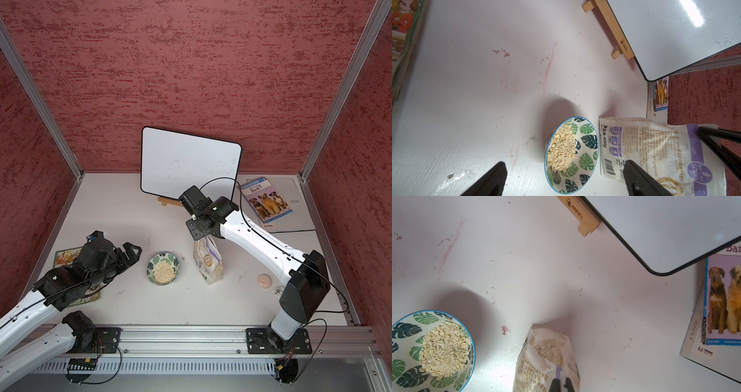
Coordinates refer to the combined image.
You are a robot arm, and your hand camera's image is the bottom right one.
| left or right from the fingertips to the bowl at (402, 351) | Left |
| the bowl at (402, 351) along-axis offset from the gripper tips | 101 mm |
